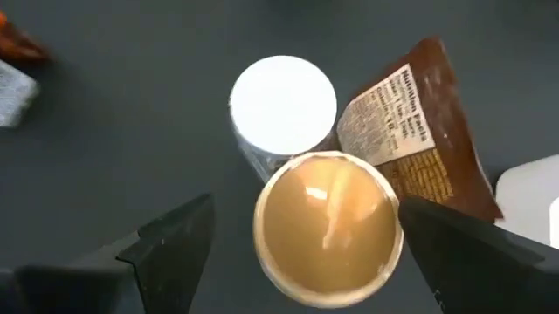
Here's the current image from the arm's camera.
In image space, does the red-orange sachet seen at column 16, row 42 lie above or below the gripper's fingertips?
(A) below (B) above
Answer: (B)
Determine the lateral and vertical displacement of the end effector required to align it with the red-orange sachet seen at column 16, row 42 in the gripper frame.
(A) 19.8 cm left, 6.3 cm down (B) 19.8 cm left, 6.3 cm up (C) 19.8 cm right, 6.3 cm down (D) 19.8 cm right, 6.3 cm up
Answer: (B)
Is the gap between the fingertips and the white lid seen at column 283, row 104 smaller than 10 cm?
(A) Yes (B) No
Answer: (A)
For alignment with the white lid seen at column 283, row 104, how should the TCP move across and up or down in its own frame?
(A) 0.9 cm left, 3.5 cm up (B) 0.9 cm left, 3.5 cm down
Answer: (A)
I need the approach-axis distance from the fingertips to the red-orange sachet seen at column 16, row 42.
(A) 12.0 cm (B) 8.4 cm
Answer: (A)
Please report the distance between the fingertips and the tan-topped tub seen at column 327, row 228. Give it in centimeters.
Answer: 1.1 cm.
